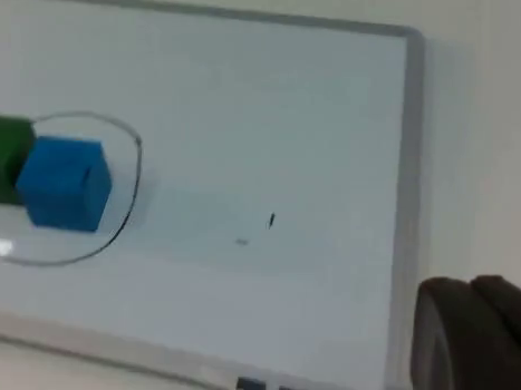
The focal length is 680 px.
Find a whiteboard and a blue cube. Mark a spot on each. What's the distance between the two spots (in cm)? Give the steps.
Whiteboard: pixel (250, 266), depth ≈ 47.2 cm
Blue cube: pixel (65, 177), depth ≈ 47.2 cm
Difference in the image plane ≈ 14.3 cm
Depth difference = 47.2 − 47.2 = 0.0 cm
Total distance = √(difference in the image plane² + depth difference²) = √(14.3² + 0.0²) = 14.3 cm
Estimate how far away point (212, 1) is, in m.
0.71
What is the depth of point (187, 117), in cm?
58.4
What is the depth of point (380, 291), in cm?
45.5
